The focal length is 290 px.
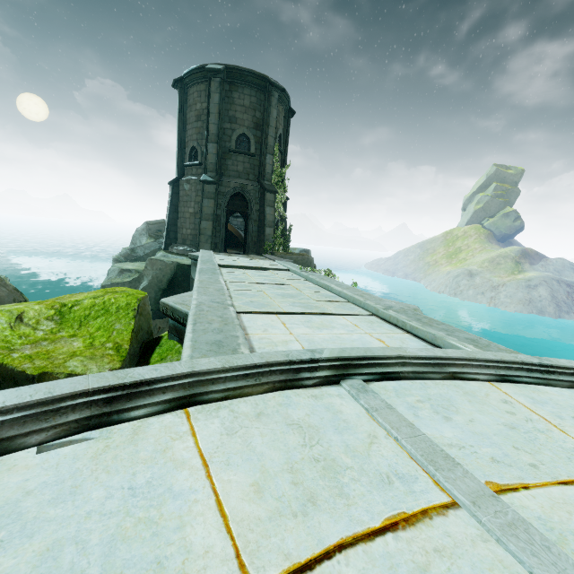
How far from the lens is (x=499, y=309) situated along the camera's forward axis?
35.7 metres

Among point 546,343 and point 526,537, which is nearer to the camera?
point 526,537

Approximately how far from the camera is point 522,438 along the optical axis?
2193mm

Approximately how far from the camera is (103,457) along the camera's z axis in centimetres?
164

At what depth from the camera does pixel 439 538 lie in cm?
137

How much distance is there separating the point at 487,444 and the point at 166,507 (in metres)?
2.15

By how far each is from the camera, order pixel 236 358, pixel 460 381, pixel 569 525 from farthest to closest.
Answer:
pixel 460 381
pixel 236 358
pixel 569 525

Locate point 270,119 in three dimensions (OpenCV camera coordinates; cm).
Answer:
(-94, -952, 1633)

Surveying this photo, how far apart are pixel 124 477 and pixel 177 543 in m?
0.50

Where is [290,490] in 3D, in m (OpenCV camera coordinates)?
(0.02, 1.10, 1.55)

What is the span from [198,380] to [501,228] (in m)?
71.1

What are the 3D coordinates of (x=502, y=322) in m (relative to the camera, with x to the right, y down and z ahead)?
(25.06, 4.12, 33.34)

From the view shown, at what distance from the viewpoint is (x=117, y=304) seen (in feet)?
16.4

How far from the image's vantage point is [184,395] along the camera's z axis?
220 cm

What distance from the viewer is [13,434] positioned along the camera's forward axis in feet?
5.41

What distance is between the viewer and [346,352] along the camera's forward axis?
9.98 ft

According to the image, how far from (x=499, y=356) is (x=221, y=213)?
50.0 feet

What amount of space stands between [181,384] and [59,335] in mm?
3185

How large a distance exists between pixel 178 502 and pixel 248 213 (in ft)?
54.4

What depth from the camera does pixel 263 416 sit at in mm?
2150

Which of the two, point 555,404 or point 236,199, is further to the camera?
point 236,199

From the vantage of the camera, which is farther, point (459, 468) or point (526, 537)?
point (459, 468)

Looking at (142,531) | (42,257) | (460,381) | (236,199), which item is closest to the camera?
(142,531)
